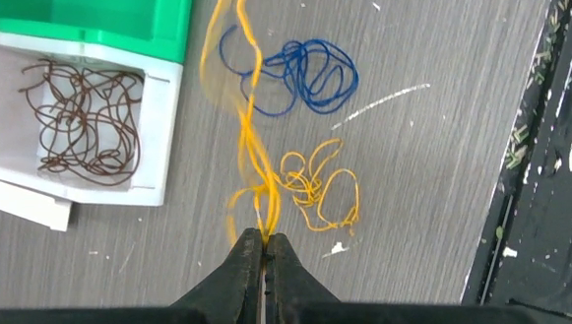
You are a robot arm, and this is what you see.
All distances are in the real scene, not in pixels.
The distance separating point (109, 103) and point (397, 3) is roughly 0.26 m.
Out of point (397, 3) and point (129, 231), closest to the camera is point (397, 3).
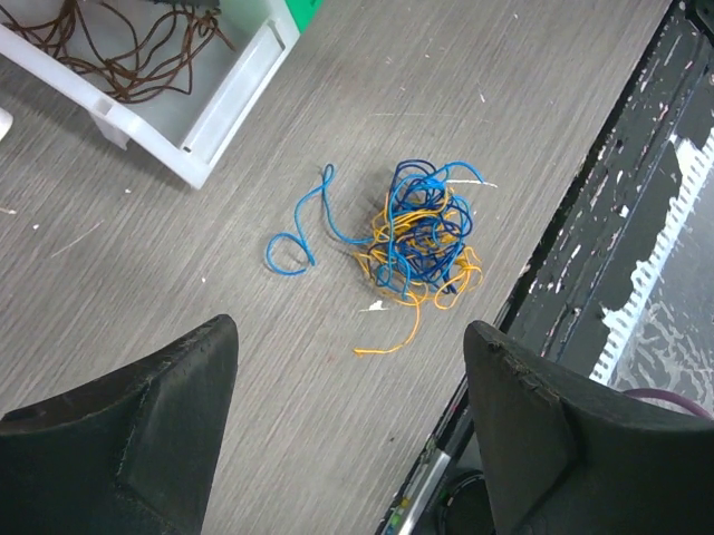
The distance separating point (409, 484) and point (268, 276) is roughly 0.20 m.
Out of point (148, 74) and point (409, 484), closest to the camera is point (148, 74).
